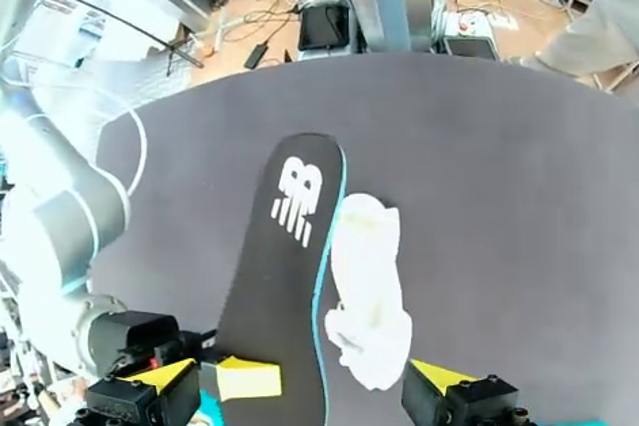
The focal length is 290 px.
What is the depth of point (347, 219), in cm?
36.0
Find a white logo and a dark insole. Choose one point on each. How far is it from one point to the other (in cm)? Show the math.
White logo: pixel (300, 181), depth ≈ 18.2 cm
Dark insole: pixel (267, 324), depth ≈ 17.8 cm
Gap across the image ≈ 9.5 cm
Depth gap = 18.2 − 17.8 = 0.4 cm
Total distance = √(gap across the image² + depth gap²) = √(9.5² + 0.4²) = 9.5 cm
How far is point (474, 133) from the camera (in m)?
0.363
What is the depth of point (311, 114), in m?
0.460
